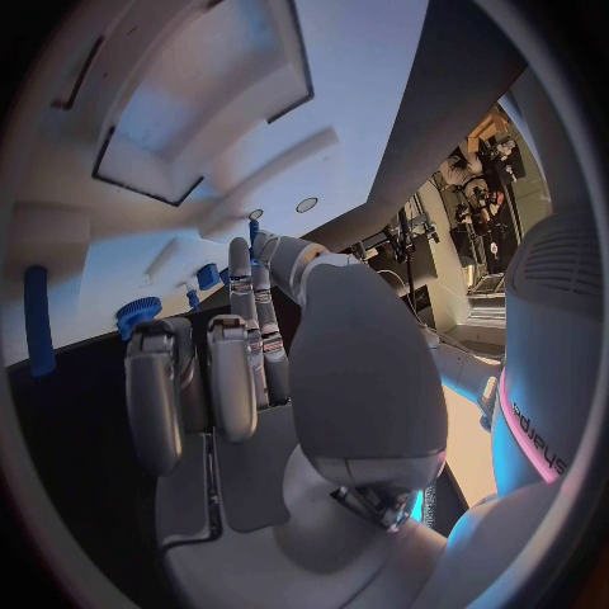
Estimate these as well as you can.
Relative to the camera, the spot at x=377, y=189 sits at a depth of 213 millimeters.
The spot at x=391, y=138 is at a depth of 111 millimeters.
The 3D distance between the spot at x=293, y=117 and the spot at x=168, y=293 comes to 217 millimeters.
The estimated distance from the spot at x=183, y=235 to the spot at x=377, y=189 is 245 millimeters.
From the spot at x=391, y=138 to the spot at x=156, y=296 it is 289 millimeters.
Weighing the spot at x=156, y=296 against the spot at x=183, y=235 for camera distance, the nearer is the spot at x=183, y=235.
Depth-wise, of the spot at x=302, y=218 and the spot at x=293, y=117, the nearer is the spot at x=293, y=117.
